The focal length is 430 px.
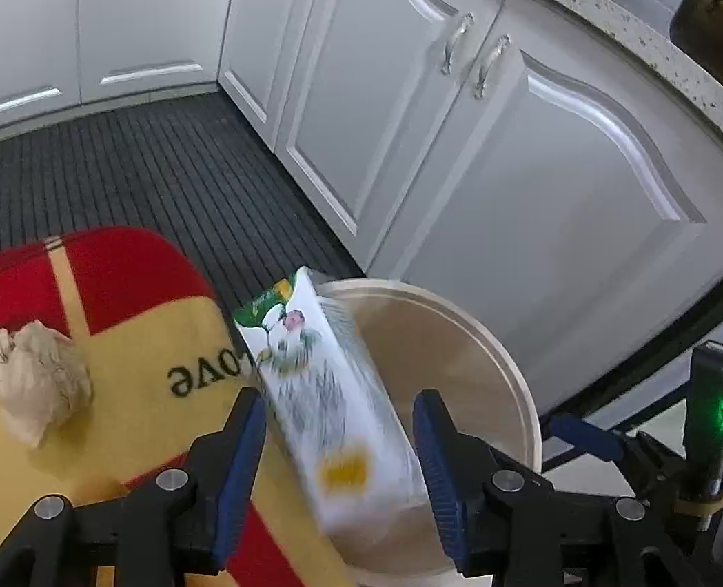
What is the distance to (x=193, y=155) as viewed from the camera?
3.522ft

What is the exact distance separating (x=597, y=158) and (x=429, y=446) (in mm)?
493

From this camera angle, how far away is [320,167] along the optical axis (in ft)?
3.086

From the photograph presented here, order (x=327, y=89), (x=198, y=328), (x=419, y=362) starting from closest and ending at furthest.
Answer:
(x=198, y=328)
(x=419, y=362)
(x=327, y=89)

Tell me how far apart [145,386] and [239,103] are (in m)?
1.156

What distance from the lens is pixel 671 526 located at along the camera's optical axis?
0.414 feet

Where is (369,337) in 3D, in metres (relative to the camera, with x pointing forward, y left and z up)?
(0.425, -0.008, -0.044)

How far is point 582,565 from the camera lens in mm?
63

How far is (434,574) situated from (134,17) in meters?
1.361

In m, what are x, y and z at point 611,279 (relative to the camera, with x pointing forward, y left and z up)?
(0.486, -0.326, 0.019)

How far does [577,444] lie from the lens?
0.246 metres

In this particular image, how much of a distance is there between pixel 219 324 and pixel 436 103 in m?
0.537

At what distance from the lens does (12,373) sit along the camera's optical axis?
13.8 cm

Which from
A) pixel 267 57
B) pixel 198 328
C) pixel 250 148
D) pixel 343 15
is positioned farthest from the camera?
pixel 250 148

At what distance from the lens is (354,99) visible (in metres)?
0.773

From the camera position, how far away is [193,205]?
0.965m

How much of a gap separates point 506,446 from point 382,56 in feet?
2.130

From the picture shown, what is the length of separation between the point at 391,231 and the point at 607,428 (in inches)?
21.08

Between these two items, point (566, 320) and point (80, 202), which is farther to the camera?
point (80, 202)

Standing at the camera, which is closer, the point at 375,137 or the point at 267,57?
the point at 375,137

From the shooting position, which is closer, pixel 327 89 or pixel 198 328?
pixel 198 328

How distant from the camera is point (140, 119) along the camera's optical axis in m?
1.105

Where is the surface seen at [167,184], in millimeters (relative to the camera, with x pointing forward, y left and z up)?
(985, 494, 283)
